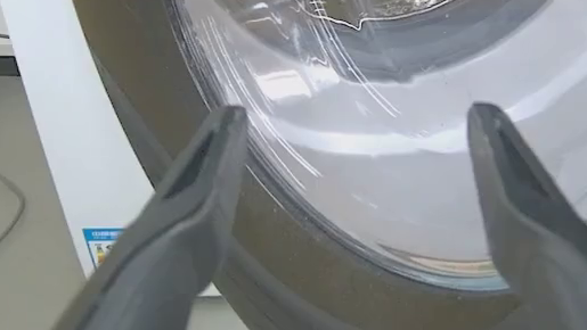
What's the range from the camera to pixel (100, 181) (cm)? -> 56.7 centimeters
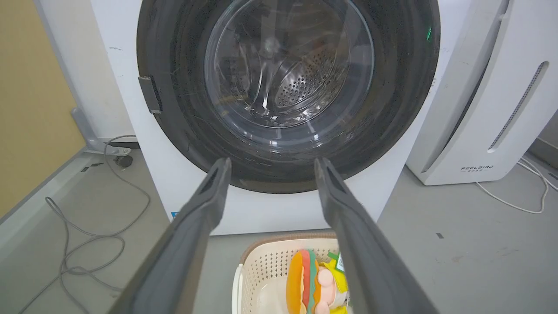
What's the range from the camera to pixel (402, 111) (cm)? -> 39.5 centimeters
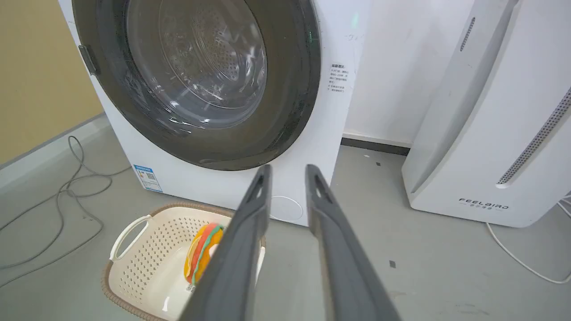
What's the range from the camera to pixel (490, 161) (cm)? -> 55.8 centimeters
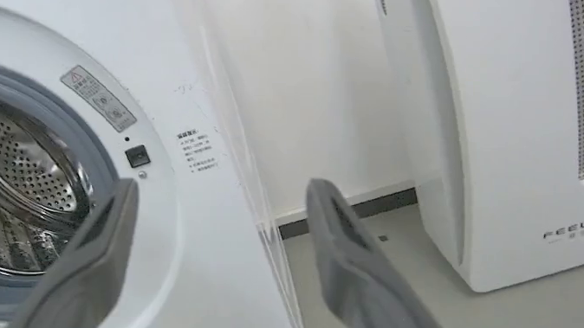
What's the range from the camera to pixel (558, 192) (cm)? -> 70.9 centimeters
